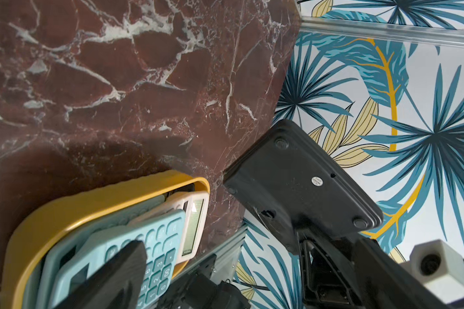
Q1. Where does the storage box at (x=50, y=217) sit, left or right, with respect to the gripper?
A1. left

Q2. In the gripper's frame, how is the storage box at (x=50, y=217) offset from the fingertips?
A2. left 18.4 cm, down 7.4 cm, forward 8.1 cm

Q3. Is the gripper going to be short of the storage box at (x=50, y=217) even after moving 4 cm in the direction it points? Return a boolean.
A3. true

